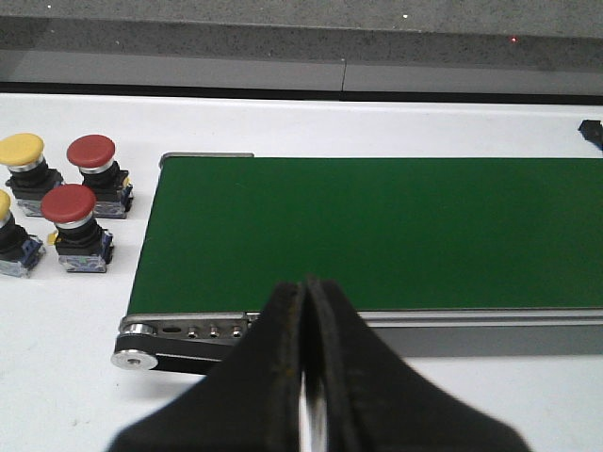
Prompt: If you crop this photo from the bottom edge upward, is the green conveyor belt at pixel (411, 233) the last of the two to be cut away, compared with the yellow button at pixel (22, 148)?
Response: No.

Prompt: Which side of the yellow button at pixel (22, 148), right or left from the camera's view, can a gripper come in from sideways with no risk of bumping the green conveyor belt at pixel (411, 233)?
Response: Left.

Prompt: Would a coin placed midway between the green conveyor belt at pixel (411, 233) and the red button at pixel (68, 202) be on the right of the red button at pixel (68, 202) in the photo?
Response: Yes.

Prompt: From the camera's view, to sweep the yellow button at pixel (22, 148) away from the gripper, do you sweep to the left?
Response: Yes.

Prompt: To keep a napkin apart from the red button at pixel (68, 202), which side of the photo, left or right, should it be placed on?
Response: Right.

